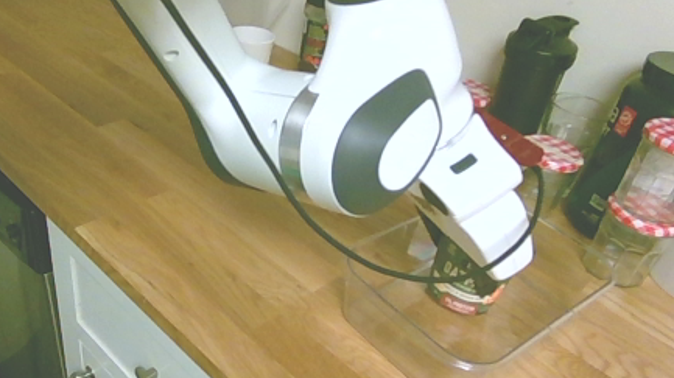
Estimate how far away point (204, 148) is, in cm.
48.1
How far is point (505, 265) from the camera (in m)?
0.492
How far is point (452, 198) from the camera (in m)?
0.464
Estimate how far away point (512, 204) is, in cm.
47.1
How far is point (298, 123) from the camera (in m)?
0.409
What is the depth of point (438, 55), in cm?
42.4
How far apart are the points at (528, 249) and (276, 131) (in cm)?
23.3
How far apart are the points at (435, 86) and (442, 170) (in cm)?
8.6
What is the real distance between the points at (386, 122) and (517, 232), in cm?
16.9
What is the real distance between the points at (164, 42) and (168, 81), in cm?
4.4
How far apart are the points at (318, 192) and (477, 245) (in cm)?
15.3
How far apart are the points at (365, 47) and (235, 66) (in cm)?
10.2
